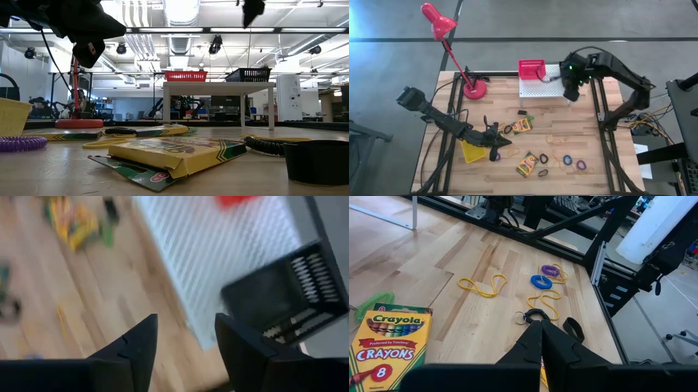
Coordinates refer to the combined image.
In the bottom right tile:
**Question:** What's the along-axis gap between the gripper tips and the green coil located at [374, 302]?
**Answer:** 131 millimetres

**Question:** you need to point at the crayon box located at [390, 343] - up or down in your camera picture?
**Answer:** down

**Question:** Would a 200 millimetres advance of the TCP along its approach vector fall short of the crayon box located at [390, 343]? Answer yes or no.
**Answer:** no

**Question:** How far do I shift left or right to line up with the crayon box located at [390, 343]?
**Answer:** left: 167 millimetres

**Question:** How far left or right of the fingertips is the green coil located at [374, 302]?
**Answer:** left: 223 millimetres

